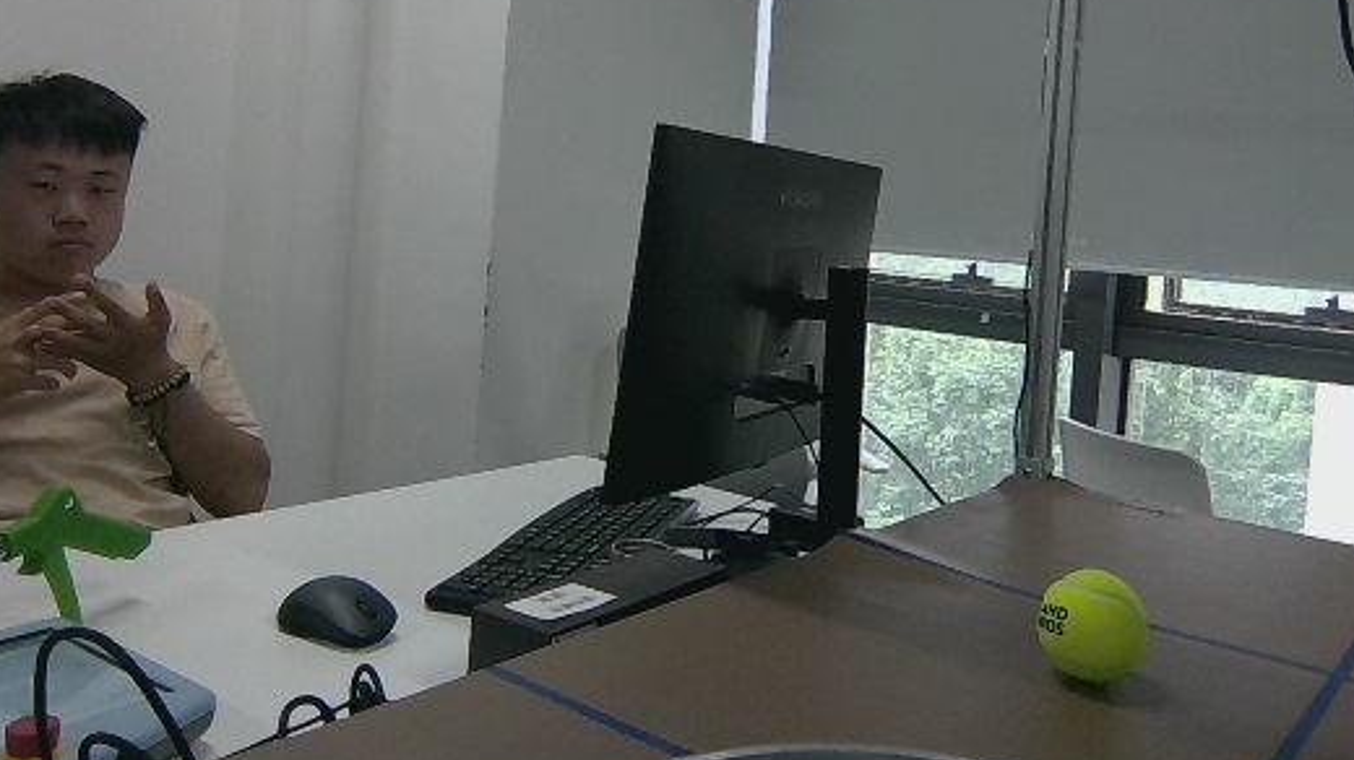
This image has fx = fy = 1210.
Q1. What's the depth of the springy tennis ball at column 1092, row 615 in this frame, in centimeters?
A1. 75.3 centimeters

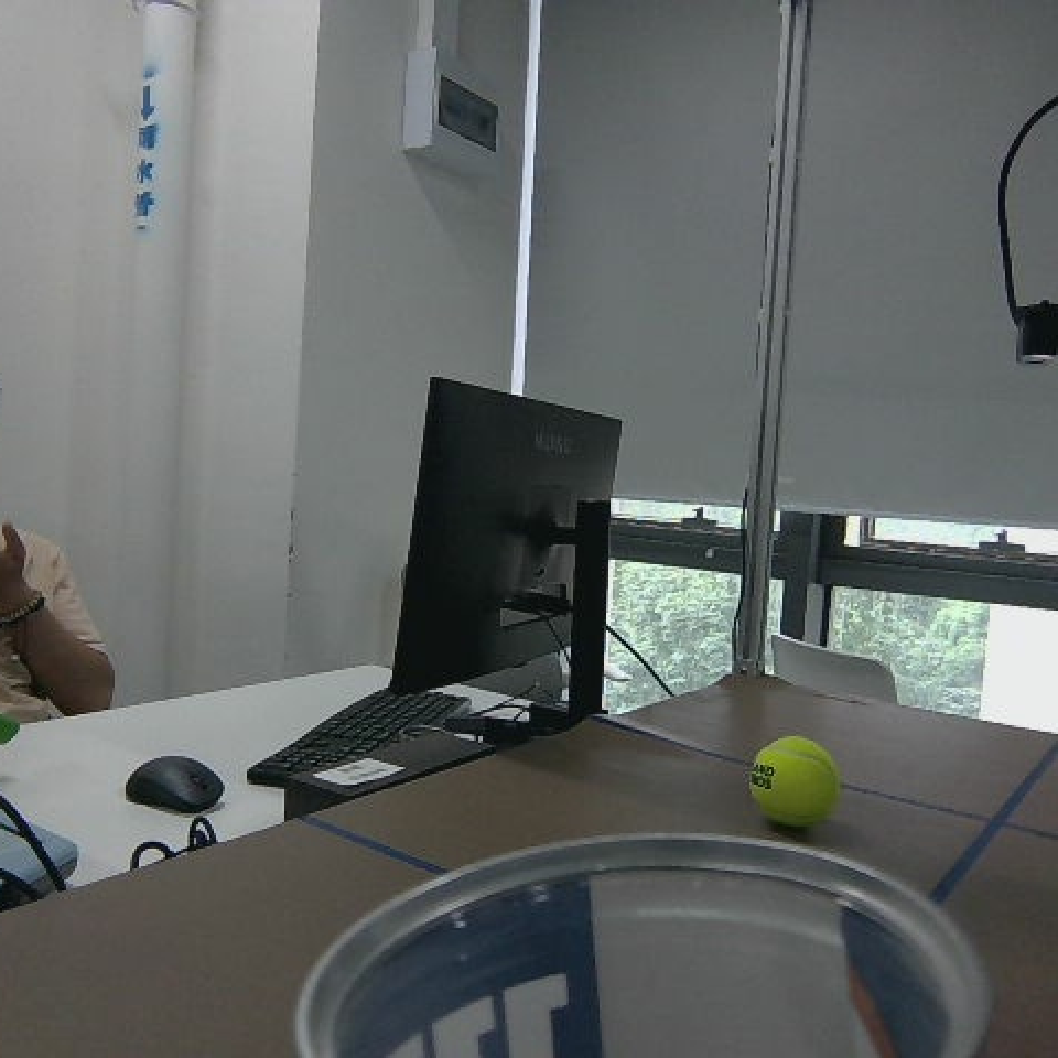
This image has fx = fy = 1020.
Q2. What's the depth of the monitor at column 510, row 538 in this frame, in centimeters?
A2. 115.4 centimeters

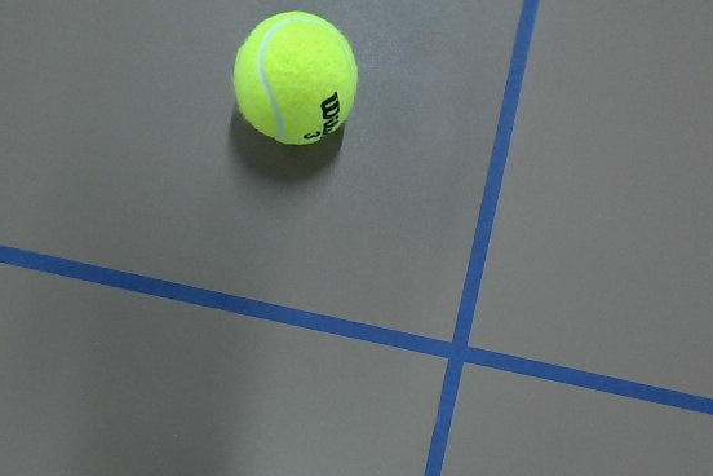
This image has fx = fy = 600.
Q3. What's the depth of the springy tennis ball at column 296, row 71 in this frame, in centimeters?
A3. 30.5 centimeters

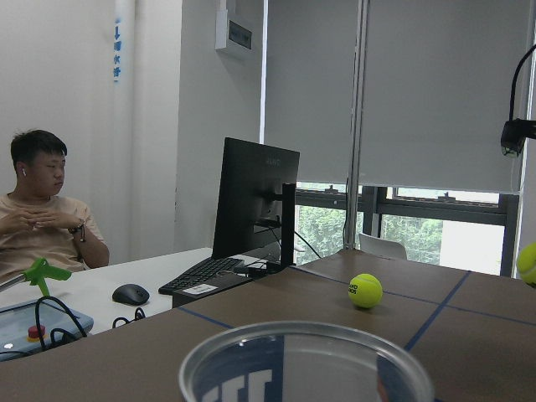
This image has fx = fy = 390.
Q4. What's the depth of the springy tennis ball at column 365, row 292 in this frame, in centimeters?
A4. 77.4 centimeters

